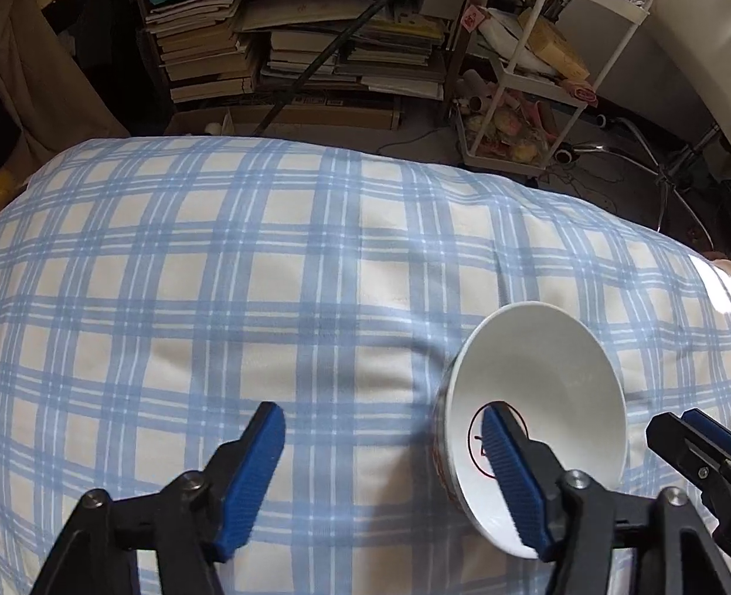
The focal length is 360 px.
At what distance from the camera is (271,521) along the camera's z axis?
5.68 inches

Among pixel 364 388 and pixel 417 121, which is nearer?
pixel 364 388

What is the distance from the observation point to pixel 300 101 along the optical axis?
0.777 m

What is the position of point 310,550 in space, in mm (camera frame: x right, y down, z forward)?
(-27, 118, 138)

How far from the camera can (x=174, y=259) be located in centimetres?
19.3

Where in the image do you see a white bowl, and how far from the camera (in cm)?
(541, 367), 16.8 cm

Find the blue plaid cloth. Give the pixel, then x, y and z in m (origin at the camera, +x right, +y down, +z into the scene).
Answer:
(214, 285), at (-0.083, -0.007, 0.188)

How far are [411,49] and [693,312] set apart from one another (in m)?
0.718

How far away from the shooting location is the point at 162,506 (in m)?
0.061

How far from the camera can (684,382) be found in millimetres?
193

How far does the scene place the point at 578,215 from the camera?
255 millimetres

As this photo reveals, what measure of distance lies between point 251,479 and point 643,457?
232mm

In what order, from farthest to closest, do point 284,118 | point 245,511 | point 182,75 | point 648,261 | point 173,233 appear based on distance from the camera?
point 284,118, point 182,75, point 648,261, point 173,233, point 245,511

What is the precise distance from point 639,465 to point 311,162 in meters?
0.301

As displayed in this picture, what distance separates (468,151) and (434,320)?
66.1 centimetres

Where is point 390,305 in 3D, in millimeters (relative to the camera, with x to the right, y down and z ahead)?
(13, 4, 190)

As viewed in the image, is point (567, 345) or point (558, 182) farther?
point (558, 182)

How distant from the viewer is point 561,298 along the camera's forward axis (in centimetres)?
20.5

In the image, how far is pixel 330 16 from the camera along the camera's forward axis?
0.565 m
